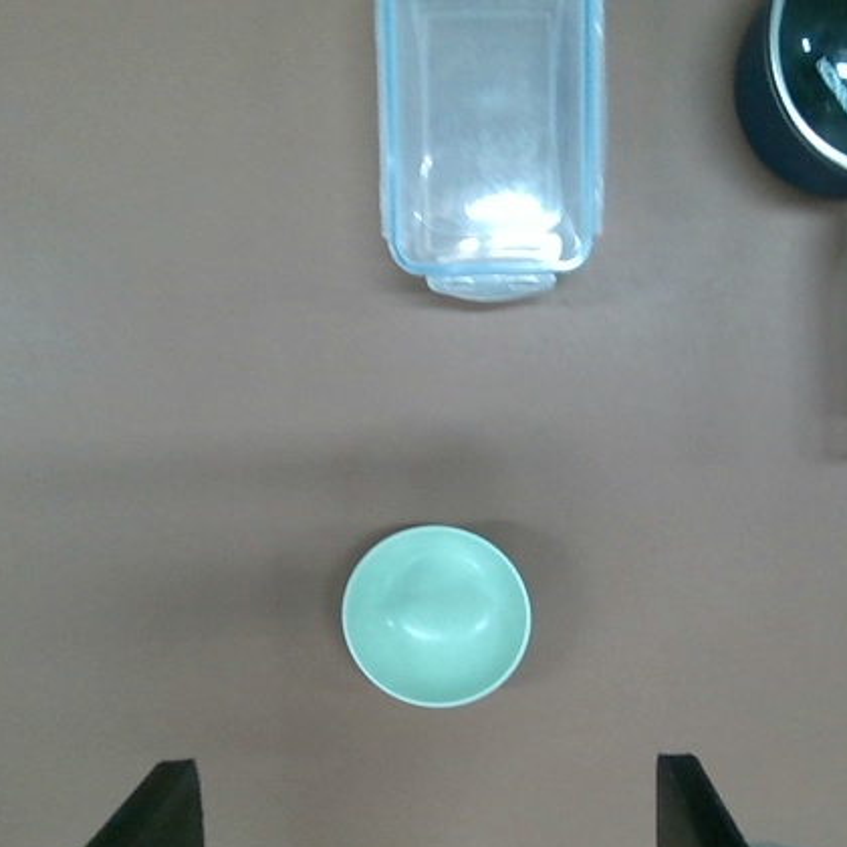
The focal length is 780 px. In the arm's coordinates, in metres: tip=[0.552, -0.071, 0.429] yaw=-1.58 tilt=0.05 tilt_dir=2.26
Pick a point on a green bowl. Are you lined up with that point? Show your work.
Green bowl: at (438, 599)
Spot straight below the gripper: (485, 479)
Gap right in the image ≈ -0.037 m
Gap up in the image ≈ -0.093 m
Image right, in the arm's axes = (cos(yaw), sin(yaw)) = (cos(-1.58), sin(-1.58)) = (-0.009, -1.000)
Image up, in the arm's axes = (-sin(yaw), cos(yaw)) = (1.000, -0.009)
Move = gap right × image right + gap up × image up = -0.037 × (-0.009, -1.000) + (-0.093) × (1.000, -0.009) = (-0.093, 0.038) m
New position = tip + move = (0.552, -0.071) + (-0.093, 0.038) = (0.459, -0.033) m
Length of the move = √((-0.093)² + 0.038²) = 0.100 m
Lined up (within 0.02 m)? 0.100 ≥ 0.02, so no
